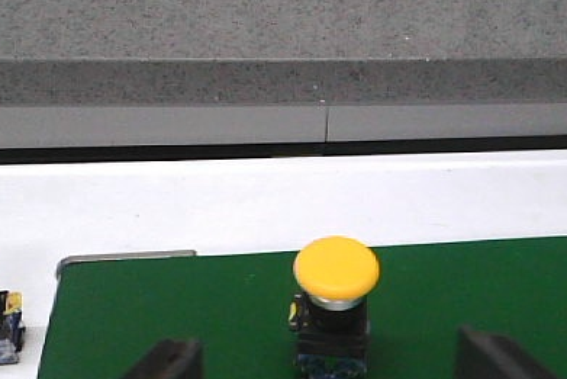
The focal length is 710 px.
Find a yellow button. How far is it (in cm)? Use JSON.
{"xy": [335, 267], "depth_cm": 33.0}
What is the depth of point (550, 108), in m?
0.61
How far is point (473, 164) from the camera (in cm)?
61.2
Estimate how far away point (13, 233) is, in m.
0.53
